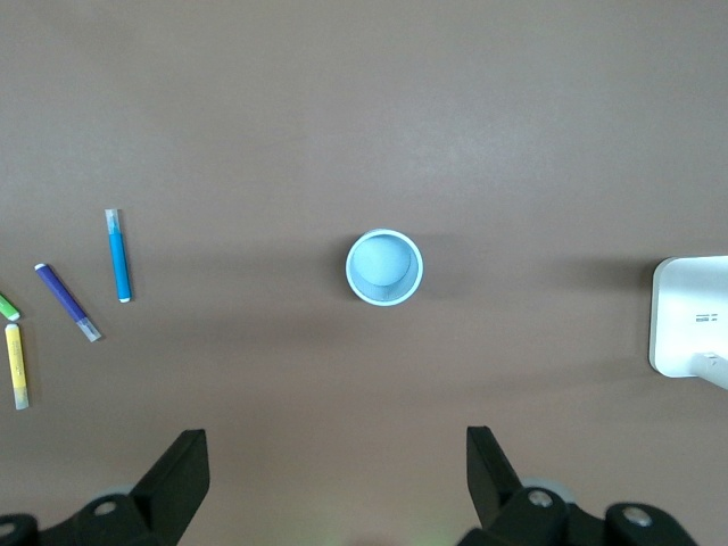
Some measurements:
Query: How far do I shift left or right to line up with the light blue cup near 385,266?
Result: It's 1.6 inches right.
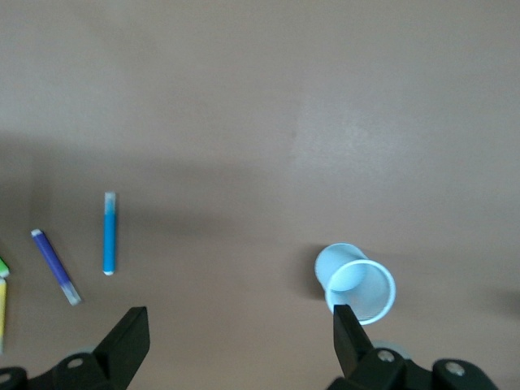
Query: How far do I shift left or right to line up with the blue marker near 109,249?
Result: It's 8.9 inches left.
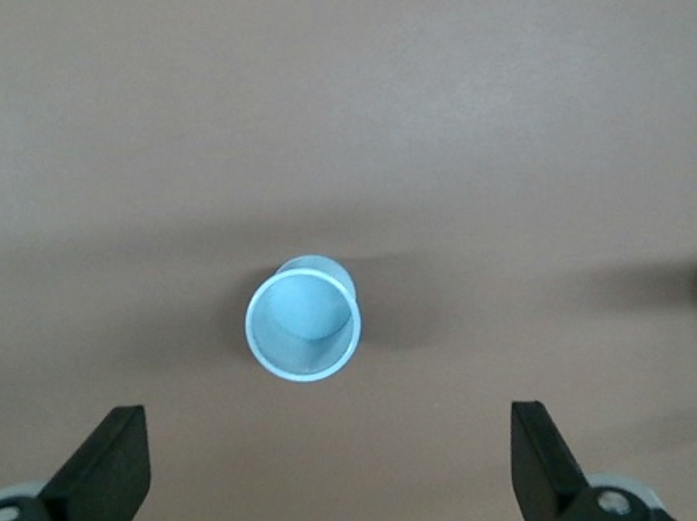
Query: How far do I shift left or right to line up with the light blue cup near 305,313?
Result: It's 1.8 inches left.
